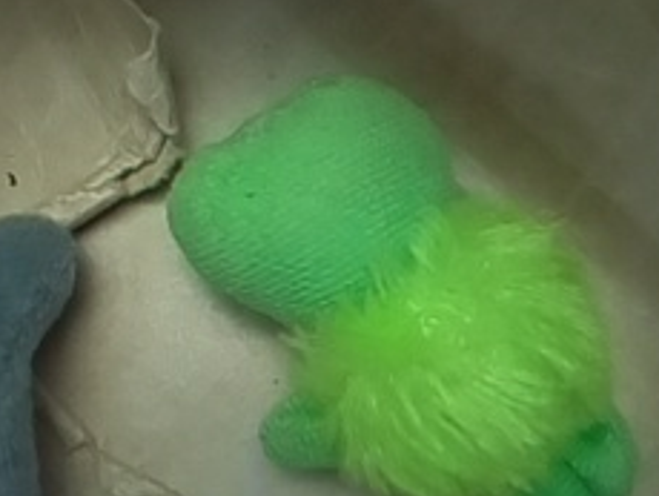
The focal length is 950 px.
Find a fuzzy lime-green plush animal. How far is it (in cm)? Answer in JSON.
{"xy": [442, 316], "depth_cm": 11.8}
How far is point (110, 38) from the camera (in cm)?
14.8
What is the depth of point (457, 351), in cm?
11.7
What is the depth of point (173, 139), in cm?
14.6
